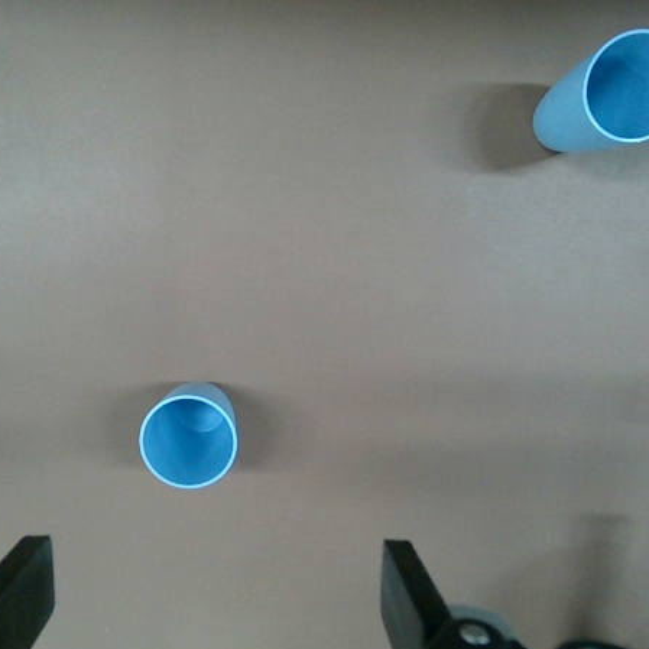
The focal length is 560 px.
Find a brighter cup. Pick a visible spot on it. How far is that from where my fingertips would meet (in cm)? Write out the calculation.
Where the fingertips would meet: pixel (222, 552), depth ≈ 16.4 cm
Brighter cup: pixel (626, 93), depth ≈ 45.4 cm
Forward = object depth − fingertip depth = 45.4 − 16.4 = 29.0 cm
Right of the fingertips ≈ 31.2 cm
Down from the fingertips ≈ -27.0 cm
Total distance = √(forward² + right² + down²) = √(29.0² + 31.2² + (-27.0)²) = 50.4 cm
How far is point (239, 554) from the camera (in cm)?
57.4
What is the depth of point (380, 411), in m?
0.547
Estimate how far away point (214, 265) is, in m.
0.525
